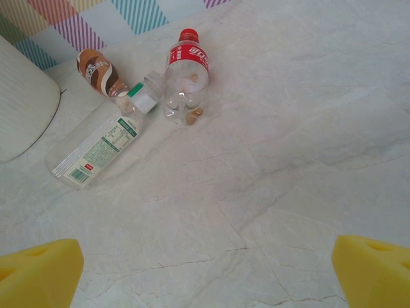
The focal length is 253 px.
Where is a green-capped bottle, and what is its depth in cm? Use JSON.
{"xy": [103, 144], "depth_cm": 34.4}
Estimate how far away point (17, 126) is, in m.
0.480
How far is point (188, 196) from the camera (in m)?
0.303
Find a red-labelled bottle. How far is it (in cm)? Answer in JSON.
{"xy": [187, 71], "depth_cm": 32.5}
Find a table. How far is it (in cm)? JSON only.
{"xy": [288, 161], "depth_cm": 27.1}
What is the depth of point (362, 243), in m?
0.080
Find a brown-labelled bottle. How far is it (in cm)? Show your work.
Pixel: (99, 71)
Edge pixels: (90, 85), (112, 65)
Apparent size = sqrt((112 - 90)^2 + (85 - 65)^2) = 30 px
True size ≈ 5.3 cm
Distance from the camera = focal length * true size / apparent size = 253 * 5.3 / 30 = 44.7 cm
